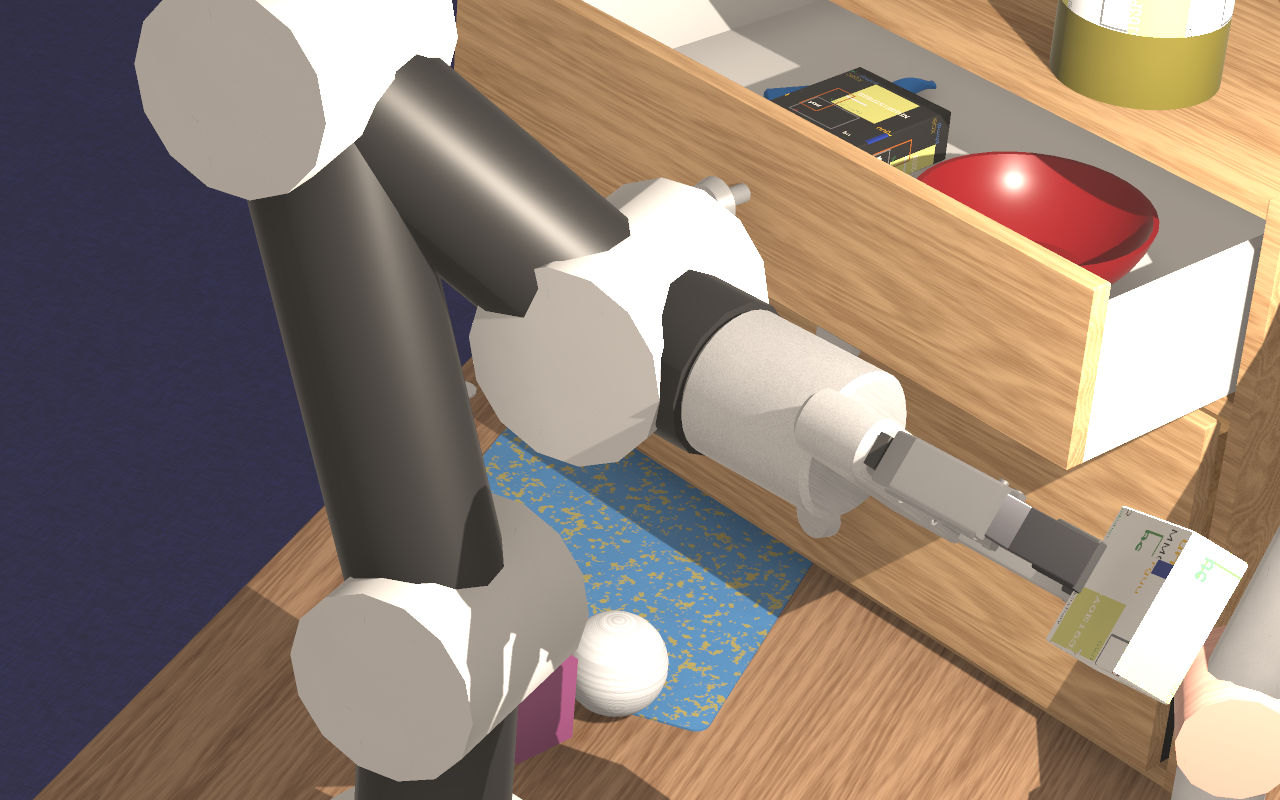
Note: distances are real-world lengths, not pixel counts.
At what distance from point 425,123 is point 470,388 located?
641mm

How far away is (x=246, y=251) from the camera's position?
3671 millimetres

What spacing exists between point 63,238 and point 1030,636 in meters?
1.943

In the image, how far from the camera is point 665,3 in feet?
6.744

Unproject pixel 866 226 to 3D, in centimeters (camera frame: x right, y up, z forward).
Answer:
(11.2, 8.5, 176.0)

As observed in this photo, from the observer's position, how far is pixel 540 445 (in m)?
1.643

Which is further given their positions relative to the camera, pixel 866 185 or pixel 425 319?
pixel 866 185

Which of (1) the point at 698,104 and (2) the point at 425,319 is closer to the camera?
(2) the point at 425,319

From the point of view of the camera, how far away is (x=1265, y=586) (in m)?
1.632

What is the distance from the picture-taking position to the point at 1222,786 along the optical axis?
1.667 metres

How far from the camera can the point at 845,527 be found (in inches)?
79.17

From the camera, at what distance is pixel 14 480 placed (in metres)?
3.269

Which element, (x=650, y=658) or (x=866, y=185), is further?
(x=650, y=658)

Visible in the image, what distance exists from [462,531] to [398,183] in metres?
0.171

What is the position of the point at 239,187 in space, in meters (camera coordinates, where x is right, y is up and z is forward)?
(-0.175, 0.093, 1.561)

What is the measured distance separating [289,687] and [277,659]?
0.088 feet

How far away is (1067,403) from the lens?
169.2 cm
